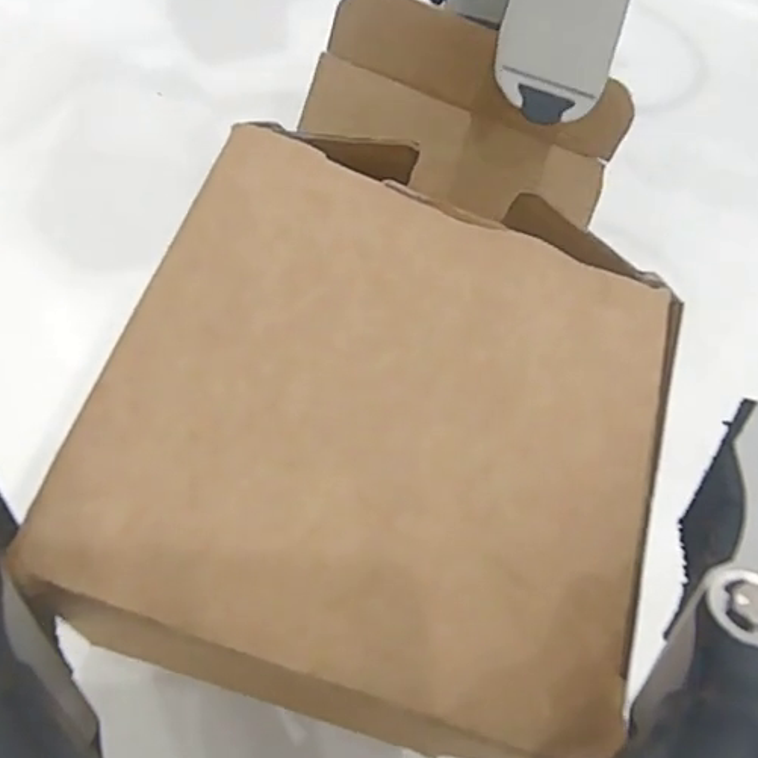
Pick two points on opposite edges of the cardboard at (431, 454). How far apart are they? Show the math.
Actual size ≈ 7.8 cm
Endpoints: (115, 347), (644, 527)
Apparent size = √((644 - 115)² + (527 - 347)²) = 559 px
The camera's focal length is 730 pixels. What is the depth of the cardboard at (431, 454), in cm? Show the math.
Depth = focal length · actual size / apparent size = 730 · 7.8 / 559 = 10.2 cm
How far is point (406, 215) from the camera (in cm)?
11.9
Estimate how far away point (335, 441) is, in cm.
9.7
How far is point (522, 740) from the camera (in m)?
0.087
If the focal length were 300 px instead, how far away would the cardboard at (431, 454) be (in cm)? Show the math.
Depth = focal length · actual size / apparent size = 300 · 7.8 / 559 = 4.2 cm
